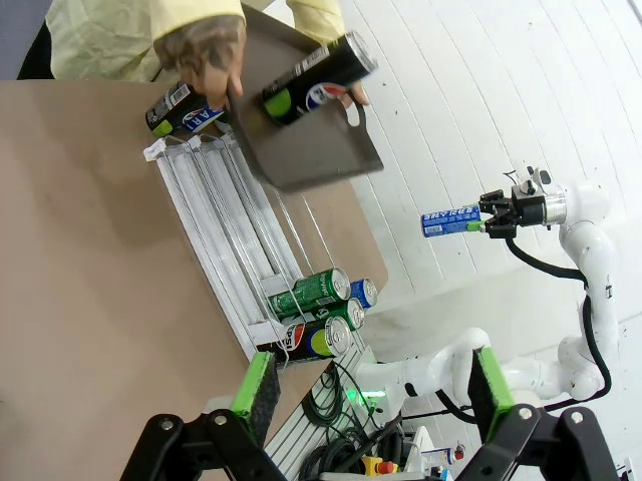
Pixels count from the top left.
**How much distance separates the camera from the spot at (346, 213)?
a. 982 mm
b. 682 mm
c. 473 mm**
a.

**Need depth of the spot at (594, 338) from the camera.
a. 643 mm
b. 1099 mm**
a.

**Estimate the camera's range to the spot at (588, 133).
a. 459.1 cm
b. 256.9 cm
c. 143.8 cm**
c.

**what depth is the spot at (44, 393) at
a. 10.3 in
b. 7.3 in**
a.

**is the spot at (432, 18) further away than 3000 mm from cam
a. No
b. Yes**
a.

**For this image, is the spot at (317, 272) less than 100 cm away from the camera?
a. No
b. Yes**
b.

